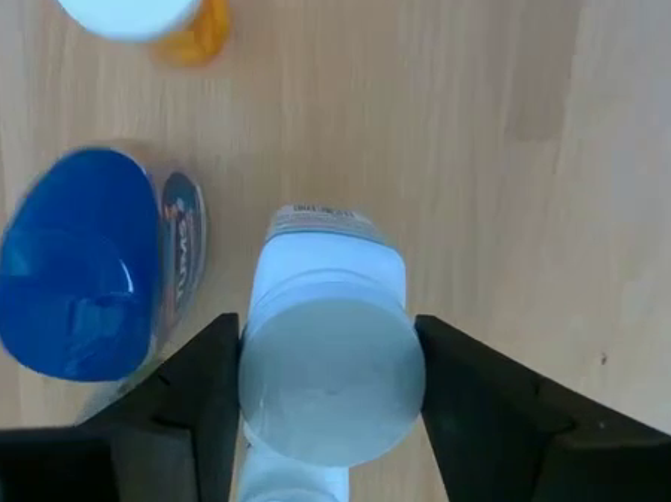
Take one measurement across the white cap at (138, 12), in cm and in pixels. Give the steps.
Actual span ≈ 3.5 cm
Opposite edges: (67, 12), (194, 12)
Span in the image = 194 - 67 = 127 px
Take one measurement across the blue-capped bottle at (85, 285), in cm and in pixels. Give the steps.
Actual span ≈ 7.0 cm
Opposite edges: (37, 370), (157, 161)
Span in the image = √((157 - 37)² + (370 - 161)²) = 241 px
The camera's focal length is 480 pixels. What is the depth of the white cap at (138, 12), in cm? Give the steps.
Depth = focal length · actual span / span in the image = 480 · 3.5 / 127 = 13.2 cm
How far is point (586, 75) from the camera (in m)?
0.234
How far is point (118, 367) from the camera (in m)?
0.139
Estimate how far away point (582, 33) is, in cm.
23.0
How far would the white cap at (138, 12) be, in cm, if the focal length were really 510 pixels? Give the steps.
Depth = focal length · actual span / span in the image = 510 · 3.5 / 127 = 14.1 cm
